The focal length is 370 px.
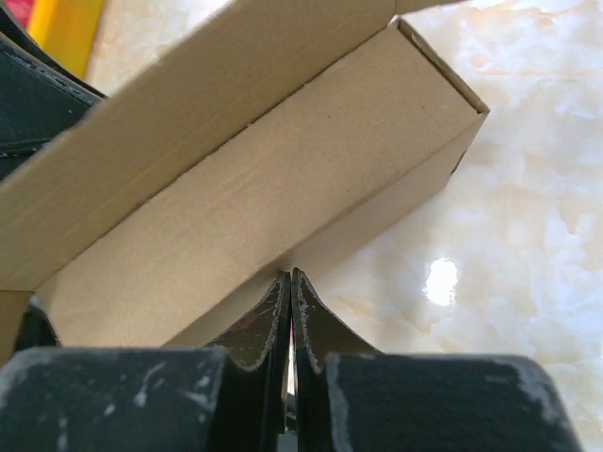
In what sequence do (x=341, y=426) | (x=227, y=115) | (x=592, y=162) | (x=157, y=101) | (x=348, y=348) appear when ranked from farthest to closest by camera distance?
(x=592, y=162) > (x=227, y=115) > (x=157, y=101) > (x=348, y=348) > (x=341, y=426)

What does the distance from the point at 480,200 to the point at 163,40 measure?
32.3 cm

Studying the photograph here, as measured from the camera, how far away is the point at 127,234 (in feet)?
0.470

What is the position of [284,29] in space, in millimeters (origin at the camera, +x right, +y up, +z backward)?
(-5, 60, -110)

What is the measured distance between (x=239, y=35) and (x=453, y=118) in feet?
0.252

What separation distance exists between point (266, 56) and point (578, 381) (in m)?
0.198

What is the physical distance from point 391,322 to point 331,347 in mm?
147

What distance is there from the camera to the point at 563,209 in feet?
0.610

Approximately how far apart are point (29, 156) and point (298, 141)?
9.0 cm

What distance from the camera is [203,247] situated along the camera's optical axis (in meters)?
0.137

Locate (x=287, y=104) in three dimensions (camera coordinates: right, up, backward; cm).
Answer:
(-0.5, 4.7, -13.9)

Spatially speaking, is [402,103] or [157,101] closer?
[157,101]

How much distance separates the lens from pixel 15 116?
118mm

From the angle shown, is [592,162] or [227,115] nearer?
[227,115]

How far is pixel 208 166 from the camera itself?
140 mm

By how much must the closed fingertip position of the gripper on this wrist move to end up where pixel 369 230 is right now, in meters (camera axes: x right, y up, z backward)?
(0.039, 0.020, -0.040)

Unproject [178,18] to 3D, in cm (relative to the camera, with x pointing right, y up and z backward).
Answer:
(-11.8, 20.2, -35.1)

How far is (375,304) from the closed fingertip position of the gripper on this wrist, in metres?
0.090

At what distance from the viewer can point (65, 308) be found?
14.4 cm

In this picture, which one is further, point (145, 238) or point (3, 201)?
point (145, 238)

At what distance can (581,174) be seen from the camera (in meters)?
0.185

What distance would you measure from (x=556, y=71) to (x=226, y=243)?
0.653 feet

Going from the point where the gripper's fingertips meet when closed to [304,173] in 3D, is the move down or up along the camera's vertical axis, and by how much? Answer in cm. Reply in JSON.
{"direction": "up", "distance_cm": 4.0}

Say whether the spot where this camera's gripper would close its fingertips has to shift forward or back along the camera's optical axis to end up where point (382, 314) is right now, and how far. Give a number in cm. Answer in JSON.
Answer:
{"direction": "forward", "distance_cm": 6.9}

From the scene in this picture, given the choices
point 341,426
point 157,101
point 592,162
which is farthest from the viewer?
point 592,162

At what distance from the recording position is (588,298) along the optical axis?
175 millimetres

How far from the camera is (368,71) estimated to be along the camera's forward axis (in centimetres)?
13.7
